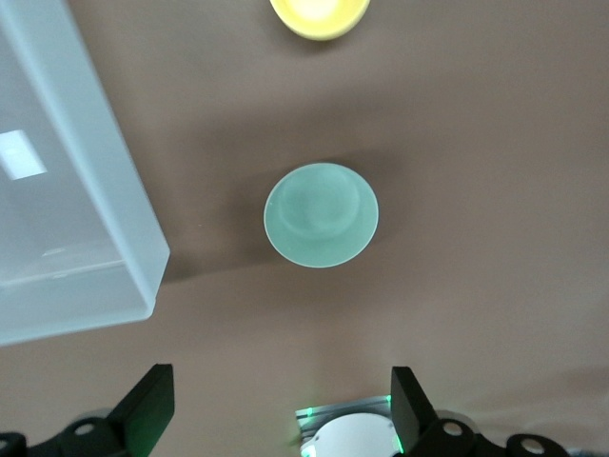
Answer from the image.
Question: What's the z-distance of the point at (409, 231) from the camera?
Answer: 0.451 metres

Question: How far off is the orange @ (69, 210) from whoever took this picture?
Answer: Not in frame

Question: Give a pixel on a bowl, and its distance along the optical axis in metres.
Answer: (323, 214), 0.435 metres

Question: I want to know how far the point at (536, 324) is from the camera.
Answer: 0.545 metres

